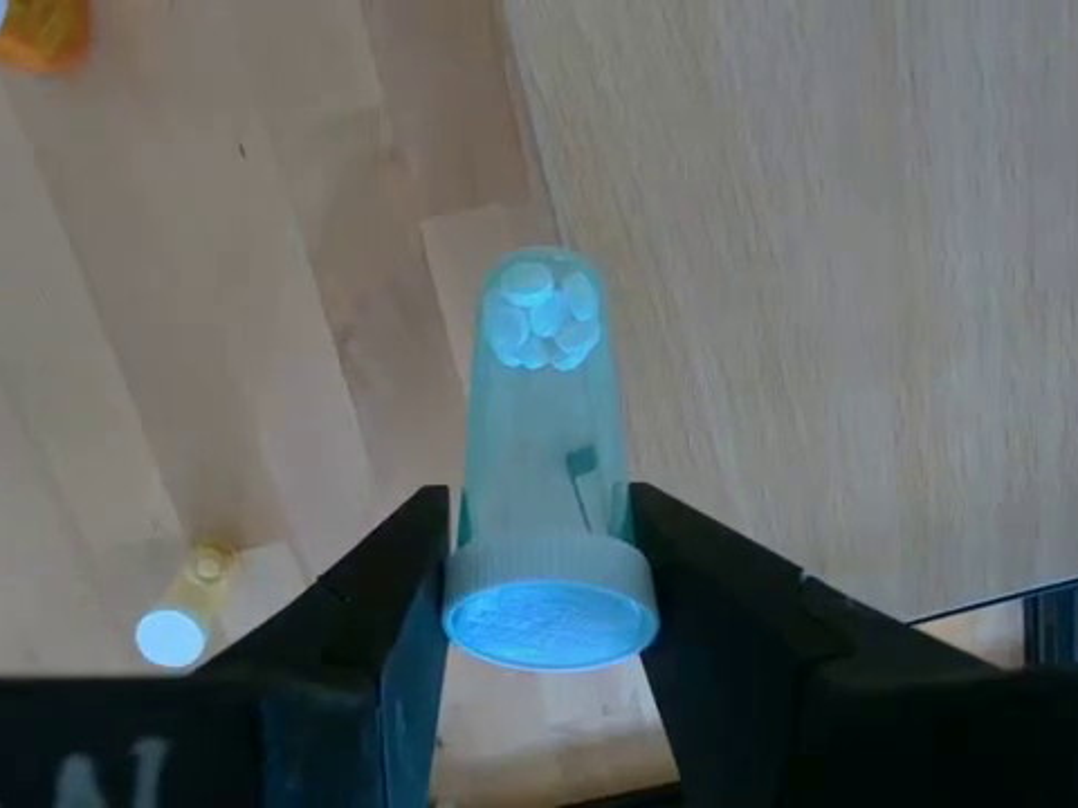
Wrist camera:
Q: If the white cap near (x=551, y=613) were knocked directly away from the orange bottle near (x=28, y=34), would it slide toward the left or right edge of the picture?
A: right
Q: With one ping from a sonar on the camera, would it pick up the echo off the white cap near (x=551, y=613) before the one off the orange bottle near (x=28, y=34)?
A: yes
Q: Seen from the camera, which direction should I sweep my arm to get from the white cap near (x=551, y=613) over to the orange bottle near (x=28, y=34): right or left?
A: left
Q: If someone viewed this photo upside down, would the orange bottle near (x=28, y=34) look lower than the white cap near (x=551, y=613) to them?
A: yes
